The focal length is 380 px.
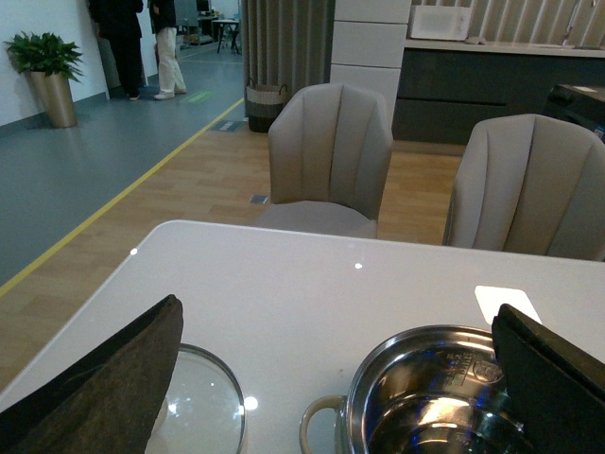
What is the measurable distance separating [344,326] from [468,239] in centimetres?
71.9

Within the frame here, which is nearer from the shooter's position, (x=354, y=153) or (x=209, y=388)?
(x=209, y=388)

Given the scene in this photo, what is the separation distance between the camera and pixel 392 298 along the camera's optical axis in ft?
2.09

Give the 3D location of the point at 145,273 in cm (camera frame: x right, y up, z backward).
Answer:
(-28.6, -7.5, -68.5)

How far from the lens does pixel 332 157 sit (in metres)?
1.45

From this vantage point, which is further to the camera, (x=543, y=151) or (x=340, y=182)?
(x=340, y=182)

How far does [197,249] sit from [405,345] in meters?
0.51

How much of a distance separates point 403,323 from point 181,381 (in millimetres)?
333

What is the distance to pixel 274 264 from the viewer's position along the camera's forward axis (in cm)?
71.7

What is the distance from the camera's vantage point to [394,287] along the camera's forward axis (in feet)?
2.18

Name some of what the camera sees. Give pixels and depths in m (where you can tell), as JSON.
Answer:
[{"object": "glass lid", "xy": [203, 407]}, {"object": "white card", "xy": [505, 301]}, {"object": "pot", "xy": [379, 370], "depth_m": 0.343}]

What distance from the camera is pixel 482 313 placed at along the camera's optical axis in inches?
24.00

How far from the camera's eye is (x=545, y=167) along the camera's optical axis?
1064 mm

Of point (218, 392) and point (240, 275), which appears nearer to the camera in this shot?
point (218, 392)

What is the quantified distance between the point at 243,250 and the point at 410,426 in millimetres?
468

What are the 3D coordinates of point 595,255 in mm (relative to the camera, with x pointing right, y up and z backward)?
(804, -63, -1026)

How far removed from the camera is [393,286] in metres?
0.67

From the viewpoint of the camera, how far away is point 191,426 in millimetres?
432
